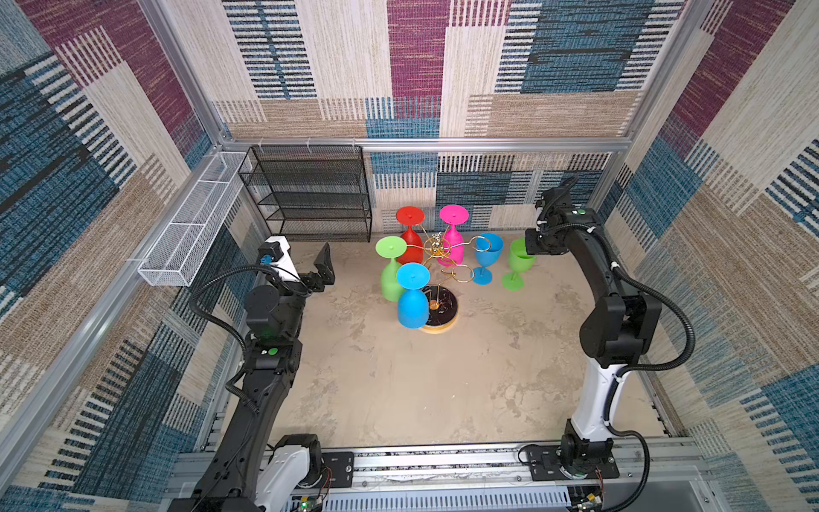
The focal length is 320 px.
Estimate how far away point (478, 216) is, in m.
1.22
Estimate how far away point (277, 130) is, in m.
0.93
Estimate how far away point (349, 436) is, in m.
0.80
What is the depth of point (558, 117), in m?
0.92
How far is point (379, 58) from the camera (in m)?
0.79
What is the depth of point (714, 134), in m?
0.70
